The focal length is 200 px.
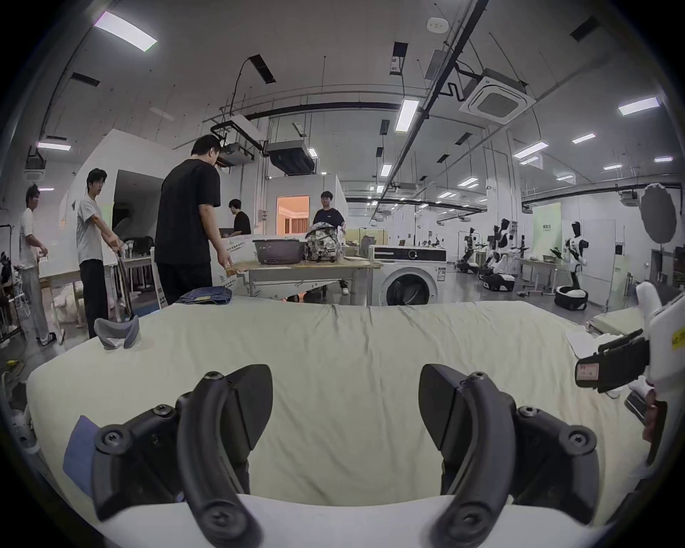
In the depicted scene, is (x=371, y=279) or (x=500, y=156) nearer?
(x=371, y=279)

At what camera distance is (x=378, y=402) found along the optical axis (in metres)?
0.348

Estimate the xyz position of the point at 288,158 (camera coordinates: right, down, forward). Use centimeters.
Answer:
(-146.9, -317.9, 484.5)

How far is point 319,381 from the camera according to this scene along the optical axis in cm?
41.1

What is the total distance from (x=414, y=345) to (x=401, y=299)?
1.009 meters

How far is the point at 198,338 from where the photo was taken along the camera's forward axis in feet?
1.686

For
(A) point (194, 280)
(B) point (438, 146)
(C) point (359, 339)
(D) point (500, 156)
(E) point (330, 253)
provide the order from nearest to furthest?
(C) point (359, 339)
(A) point (194, 280)
(E) point (330, 253)
(D) point (500, 156)
(B) point (438, 146)

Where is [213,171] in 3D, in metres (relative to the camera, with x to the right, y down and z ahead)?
(-0.818, -0.654, 1.017)

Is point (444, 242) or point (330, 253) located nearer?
point (330, 253)

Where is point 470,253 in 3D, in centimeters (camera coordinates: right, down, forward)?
(421.5, -70.1, 585.2)

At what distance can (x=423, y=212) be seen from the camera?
23.566ft

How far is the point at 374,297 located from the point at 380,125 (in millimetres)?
7006

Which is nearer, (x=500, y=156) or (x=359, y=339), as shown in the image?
(x=359, y=339)

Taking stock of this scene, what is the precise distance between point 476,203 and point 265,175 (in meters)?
7.973

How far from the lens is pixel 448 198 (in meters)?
7.090

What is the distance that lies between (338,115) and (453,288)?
19.978ft

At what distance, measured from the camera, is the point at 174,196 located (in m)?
0.883

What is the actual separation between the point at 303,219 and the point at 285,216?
2.264 feet

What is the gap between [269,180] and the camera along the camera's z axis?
6.123 metres

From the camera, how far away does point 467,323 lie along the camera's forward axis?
0.694 m

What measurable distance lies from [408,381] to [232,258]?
1.913m

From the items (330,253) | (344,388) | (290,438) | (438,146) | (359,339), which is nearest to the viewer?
(290,438)

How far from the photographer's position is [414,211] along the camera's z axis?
7.234m
